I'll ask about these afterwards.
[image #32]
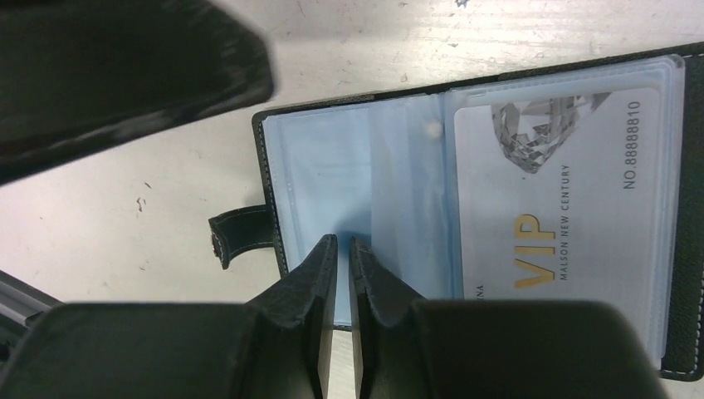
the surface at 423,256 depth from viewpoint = 13.8 centimeters
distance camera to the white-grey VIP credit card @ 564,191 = 11.1 centimeters
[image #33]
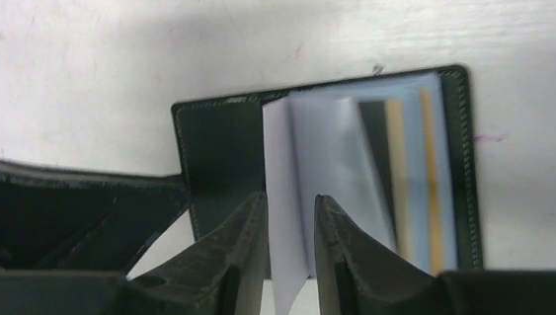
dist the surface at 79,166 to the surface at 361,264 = 29.5 centimeters
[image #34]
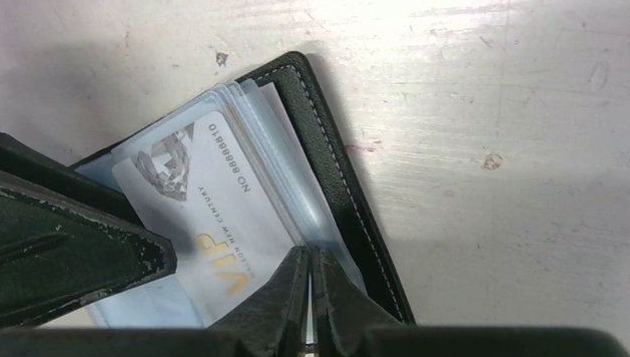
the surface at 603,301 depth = 12.1 centimeters
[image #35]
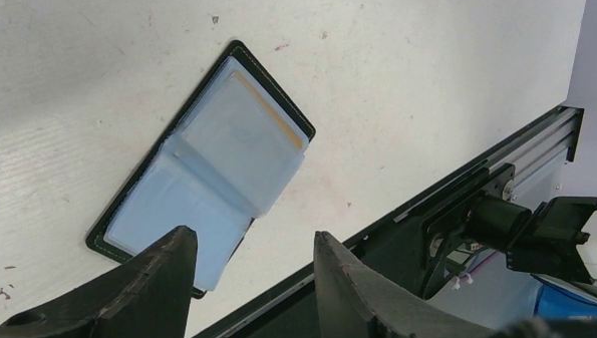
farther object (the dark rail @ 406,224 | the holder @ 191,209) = the dark rail
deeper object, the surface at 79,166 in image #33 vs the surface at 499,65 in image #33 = the surface at 79,166 in image #33
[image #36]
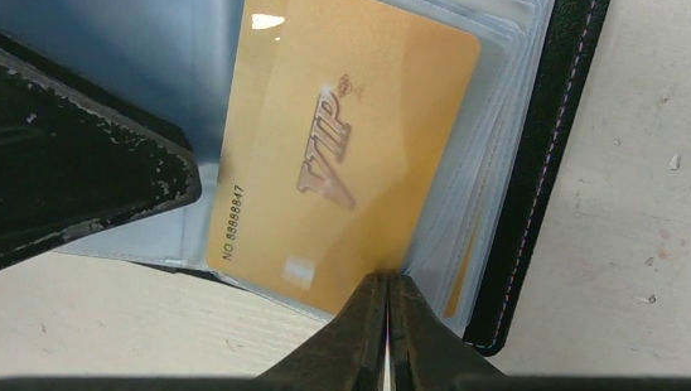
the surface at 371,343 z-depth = 9.2 centimeters
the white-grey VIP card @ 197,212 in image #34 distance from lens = 15.1 centimeters
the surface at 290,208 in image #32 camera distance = 16.1 centimeters
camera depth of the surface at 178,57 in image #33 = 25.4 centimeters
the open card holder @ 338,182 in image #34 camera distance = 13.7 centimeters
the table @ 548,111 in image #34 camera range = 11.5 centimeters
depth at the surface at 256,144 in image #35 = 30.0 centimeters
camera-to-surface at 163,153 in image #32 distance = 19.4 centimeters
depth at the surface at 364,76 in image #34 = 13.3 centimeters
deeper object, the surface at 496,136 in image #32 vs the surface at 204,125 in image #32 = the surface at 204,125 in image #32
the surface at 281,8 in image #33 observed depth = 21.2 centimeters
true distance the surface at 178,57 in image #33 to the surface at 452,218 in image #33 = 17.4 centimeters
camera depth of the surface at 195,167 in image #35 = 27.7 centimeters
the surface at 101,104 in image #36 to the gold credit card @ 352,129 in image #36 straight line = 5.5 centimeters
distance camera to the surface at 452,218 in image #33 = 19.1 centimeters
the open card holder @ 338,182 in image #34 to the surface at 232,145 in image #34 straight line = 3.5 centimeters
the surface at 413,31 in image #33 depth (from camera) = 18.2 centimeters
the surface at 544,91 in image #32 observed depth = 10.7 centimeters
